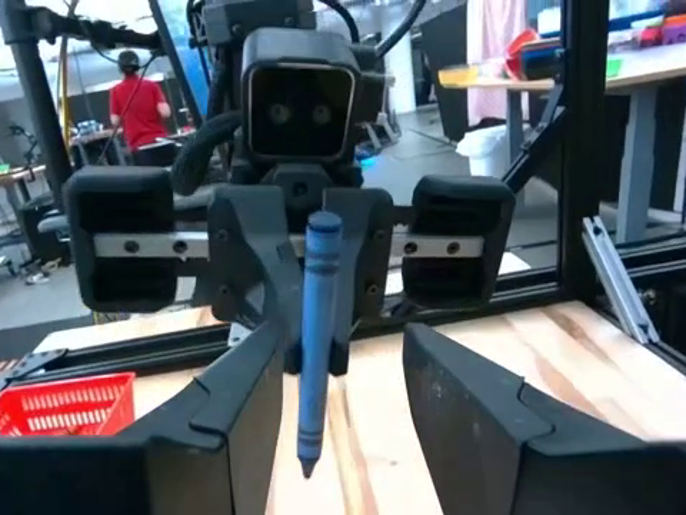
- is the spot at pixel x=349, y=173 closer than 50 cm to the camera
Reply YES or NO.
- YES.
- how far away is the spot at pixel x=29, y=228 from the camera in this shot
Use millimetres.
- Relative to the camera, the spot at pixel x=29, y=228 sits at a depth of 3739 mm.
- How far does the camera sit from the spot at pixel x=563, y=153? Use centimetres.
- From where the picture was taken, the spot at pixel x=563, y=153 is about 54.4 cm away.
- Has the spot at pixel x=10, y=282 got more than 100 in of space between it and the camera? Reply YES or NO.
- YES.
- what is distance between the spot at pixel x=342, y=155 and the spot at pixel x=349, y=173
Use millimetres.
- The spot at pixel x=342, y=155 and the spot at pixel x=349, y=173 sit about 9 mm from each other.
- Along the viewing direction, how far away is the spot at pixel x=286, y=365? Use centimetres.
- Looking through the camera, the spot at pixel x=286, y=365 is about 13.8 cm away.
